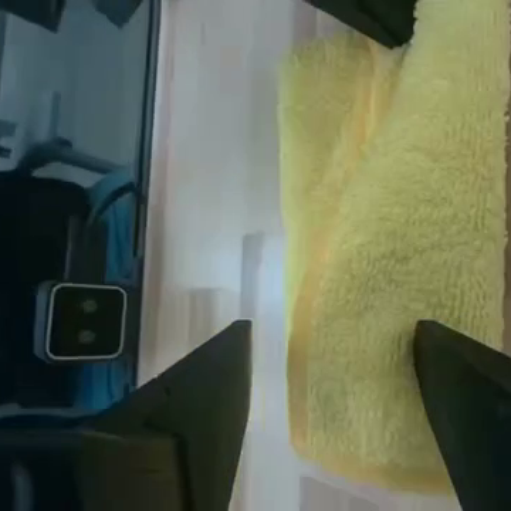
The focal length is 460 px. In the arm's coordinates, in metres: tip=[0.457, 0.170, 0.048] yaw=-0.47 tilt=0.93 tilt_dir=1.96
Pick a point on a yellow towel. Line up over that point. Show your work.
Yellow towel: at (352, 125)
Going straight down, the gripper lands at: (359, 336)
Offset right in the picture ≈ -0.017 m
Offset up in the picture ≈ 0.070 m
Picture right, in the arm's axes = (cos(yaw), sin(yaw)) = (cos(-0.47), sin(-0.47)) = (0.892, -0.453)
Picture up, in the arm's axes = (-sin(yaw), cos(yaw)) = (0.453, 0.892)
Move = offset right · picture right + offset up · picture up = -0.017 · (0.892, -0.453) + 0.070 · (0.453, 0.892) = (0.017, 0.070) m
Goal = tip + move = (0.457, 0.170) + (0.017, 0.070) = (0.474, 0.240) m
Length of the move = √(0.017² + 0.070²) = 0.072 m
Lined up to begin with (within 0.02 m)? 0.072 ≥ 0.02, so no
